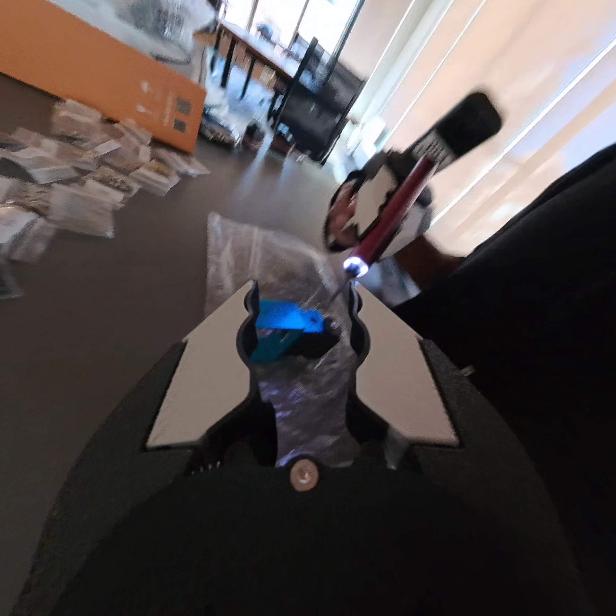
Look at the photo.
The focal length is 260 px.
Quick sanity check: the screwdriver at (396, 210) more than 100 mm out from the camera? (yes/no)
yes
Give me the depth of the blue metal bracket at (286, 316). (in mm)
199 mm
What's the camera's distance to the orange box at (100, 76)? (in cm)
30.0 cm
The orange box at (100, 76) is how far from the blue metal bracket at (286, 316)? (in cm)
36.9 cm
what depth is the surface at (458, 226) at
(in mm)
2374 mm
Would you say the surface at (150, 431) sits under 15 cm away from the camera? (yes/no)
yes
